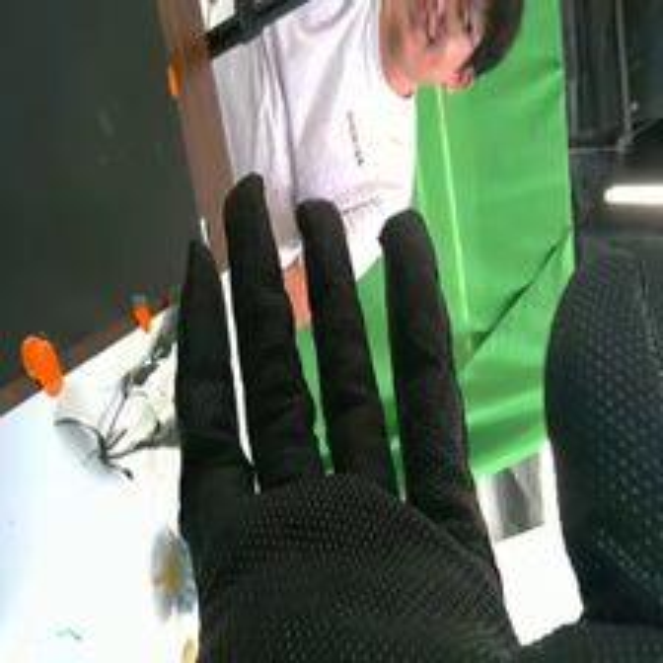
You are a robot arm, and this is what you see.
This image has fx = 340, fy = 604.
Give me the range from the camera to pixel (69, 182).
20.9 cm
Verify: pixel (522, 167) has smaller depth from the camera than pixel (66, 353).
no
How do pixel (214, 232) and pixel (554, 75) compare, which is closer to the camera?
pixel (214, 232)
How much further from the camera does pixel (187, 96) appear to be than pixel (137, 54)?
9.2 cm
